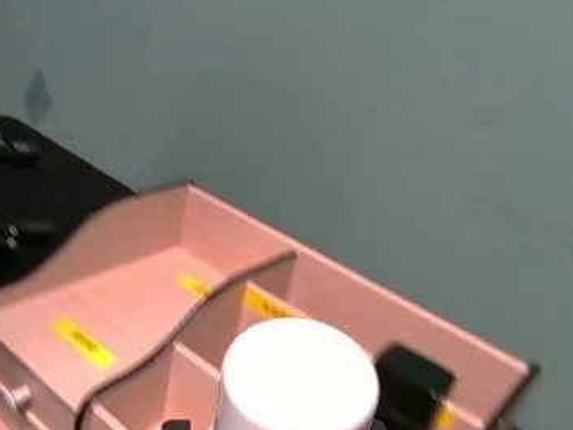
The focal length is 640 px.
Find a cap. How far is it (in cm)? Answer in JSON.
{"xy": [300, 390], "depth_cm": 13.3}
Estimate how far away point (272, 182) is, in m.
0.644
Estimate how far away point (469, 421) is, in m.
0.316
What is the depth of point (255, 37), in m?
0.612
